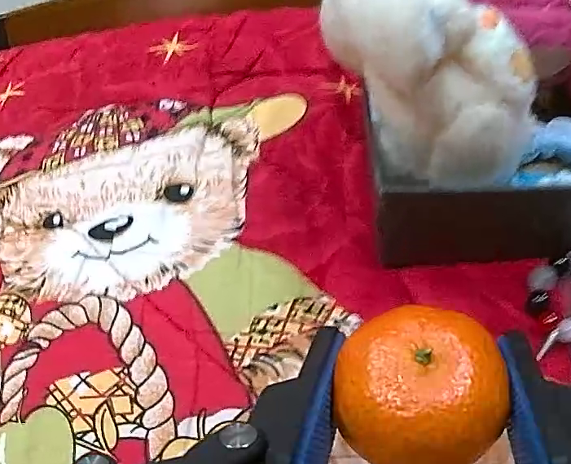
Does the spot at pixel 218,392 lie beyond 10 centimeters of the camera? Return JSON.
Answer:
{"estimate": true}
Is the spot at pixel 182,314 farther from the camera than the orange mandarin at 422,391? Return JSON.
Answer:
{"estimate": true}
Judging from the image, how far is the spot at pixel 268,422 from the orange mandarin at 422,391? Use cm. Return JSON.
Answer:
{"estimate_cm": 3.0}
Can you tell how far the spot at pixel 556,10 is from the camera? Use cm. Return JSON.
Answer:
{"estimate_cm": 18.7}
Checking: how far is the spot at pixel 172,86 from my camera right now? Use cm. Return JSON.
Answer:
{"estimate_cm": 27.9}
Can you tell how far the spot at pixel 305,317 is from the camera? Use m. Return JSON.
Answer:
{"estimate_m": 0.172}
